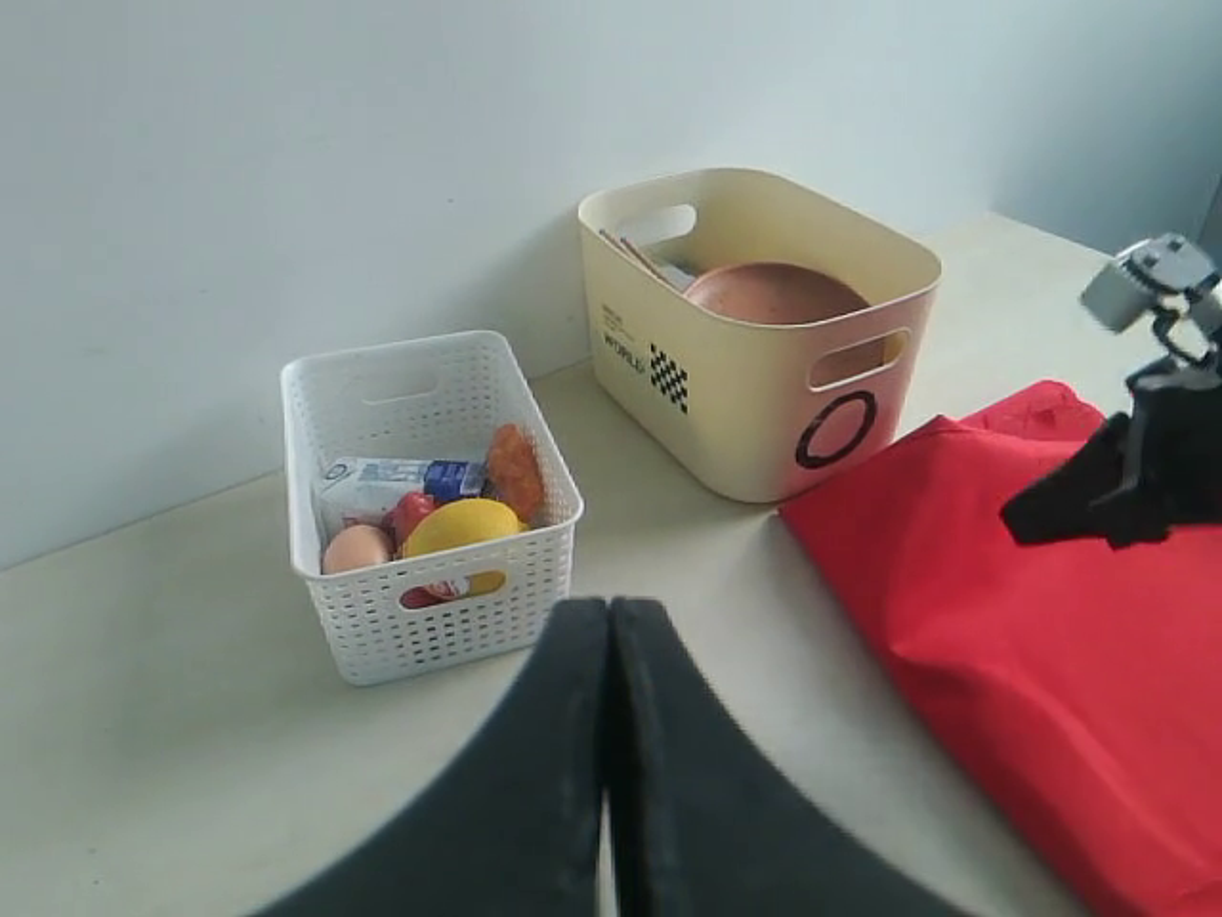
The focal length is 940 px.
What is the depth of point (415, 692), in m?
0.507
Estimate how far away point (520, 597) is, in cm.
50.5
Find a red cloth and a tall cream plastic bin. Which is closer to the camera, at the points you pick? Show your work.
Red cloth: at (1058, 663), depth: about 51.7 cm
Tall cream plastic bin: at (718, 386), depth: about 59.2 cm
Comparison: 51.7 < 59.2
Closer: red cloth
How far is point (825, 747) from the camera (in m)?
0.477
